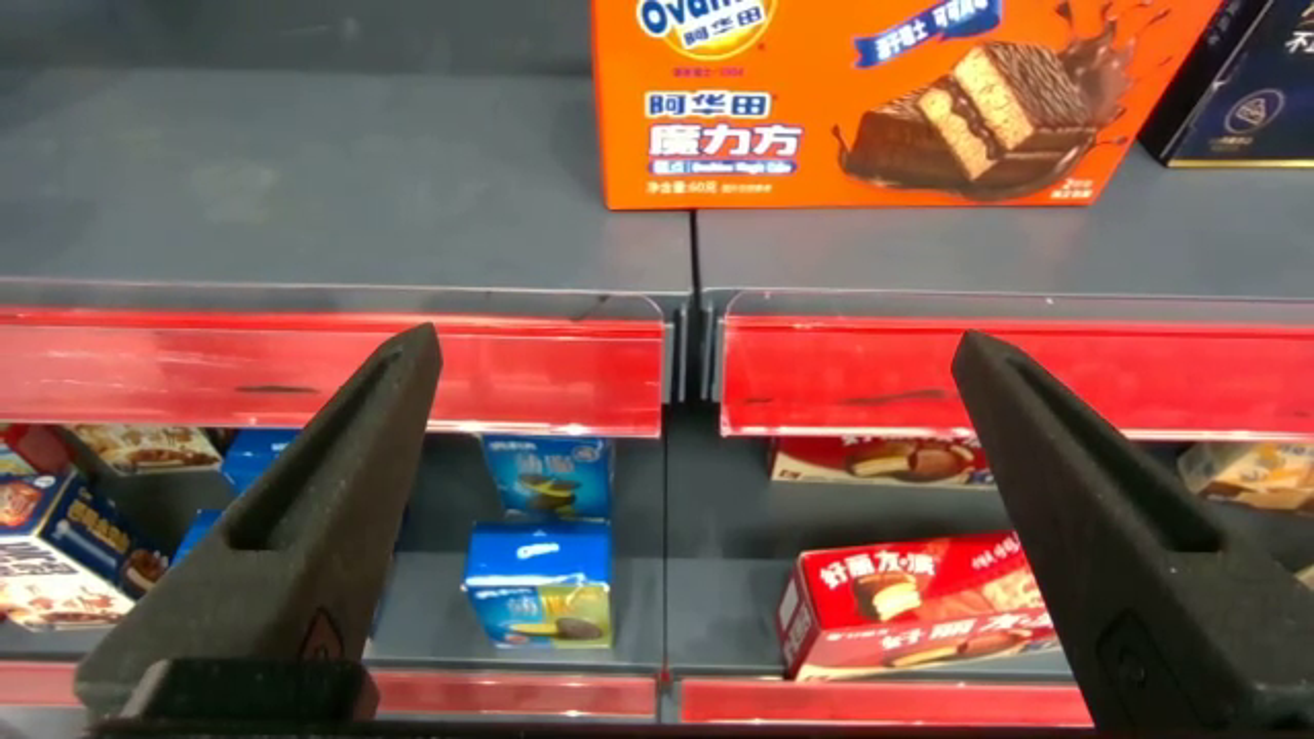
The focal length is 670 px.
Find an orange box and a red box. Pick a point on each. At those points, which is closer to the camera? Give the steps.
Orange box: pixel (795, 103), depth ≈ 20.7 cm
Red box: pixel (914, 604), depth ≈ 45.5 cm
Depths: 20.7 < 45.5
Closer to the camera: orange box
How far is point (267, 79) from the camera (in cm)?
29.4
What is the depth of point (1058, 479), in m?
0.092
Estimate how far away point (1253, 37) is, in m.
0.219
